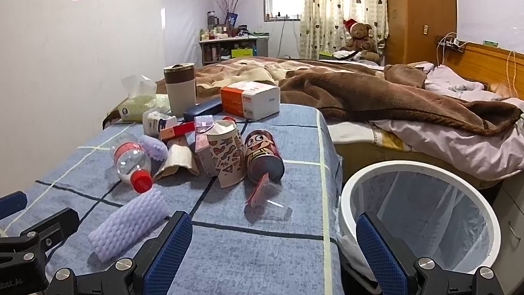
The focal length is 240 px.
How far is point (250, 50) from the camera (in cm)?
245.0
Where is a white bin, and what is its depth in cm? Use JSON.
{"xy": [422, 204], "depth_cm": 34.5}
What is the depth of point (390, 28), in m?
2.13
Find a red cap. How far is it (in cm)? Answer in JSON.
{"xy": [141, 179], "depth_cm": 28.2}
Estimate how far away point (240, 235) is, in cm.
24.5
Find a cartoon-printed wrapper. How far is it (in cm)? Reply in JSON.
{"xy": [224, 137], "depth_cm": 30.5}
